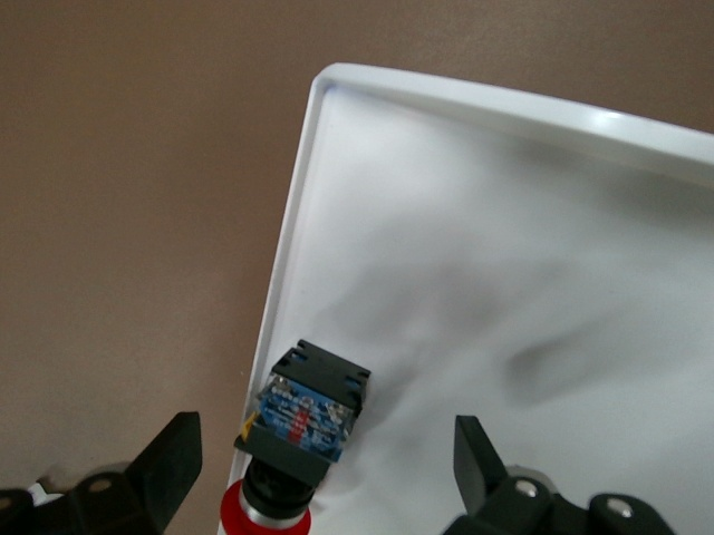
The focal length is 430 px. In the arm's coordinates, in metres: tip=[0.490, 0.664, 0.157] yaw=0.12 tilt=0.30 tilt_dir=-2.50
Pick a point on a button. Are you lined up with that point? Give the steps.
Button: at (301, 418)
Where the gripper would land: (331, 426)
Offset right in the image ≈ -0.008 m
Offset up in the image ≈ 0.008 m
Image right, in the arm's axes = (cos(yaw), sin(yaw)) = (cos(0.12), sin(0.12)) = (0.993, 0.120)
Image up, in the arm's axes = (-sin(yaw), cos(yaw)) = (-0.120, 0.993)
Move = offset right × image right + offset up × image up = -0.008 × (0.993, 0.120) + 0.008 × (-0.120, 0.993) = (-0.009, 0.007) m
Target = tip + move = (0.490, 0.664) + (-0.009, 0.007) = (0.481, 0.671) m
Length of the move = √((-0.009)² + 0.007²) = 0.011 m
Lined up (within 0.02 m)? 0.011 < 0.02, so yes
